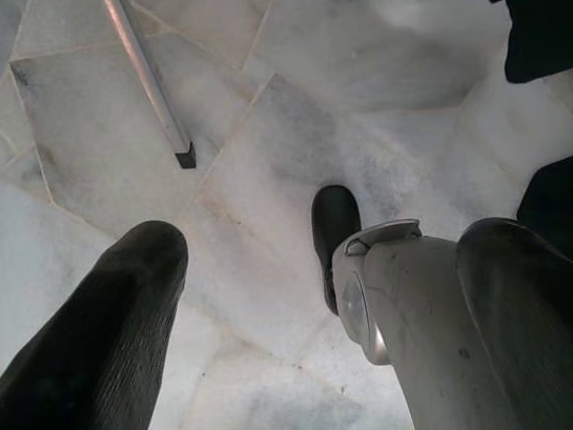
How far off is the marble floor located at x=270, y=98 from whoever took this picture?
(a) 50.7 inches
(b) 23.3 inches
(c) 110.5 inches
b

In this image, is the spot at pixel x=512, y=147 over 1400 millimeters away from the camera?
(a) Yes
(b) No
b

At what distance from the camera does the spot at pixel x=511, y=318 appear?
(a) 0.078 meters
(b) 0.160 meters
a

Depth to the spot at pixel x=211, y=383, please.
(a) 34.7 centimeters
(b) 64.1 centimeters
b

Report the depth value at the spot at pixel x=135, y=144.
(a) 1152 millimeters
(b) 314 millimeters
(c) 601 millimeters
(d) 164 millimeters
c

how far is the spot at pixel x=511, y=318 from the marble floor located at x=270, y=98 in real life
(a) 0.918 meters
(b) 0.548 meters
b

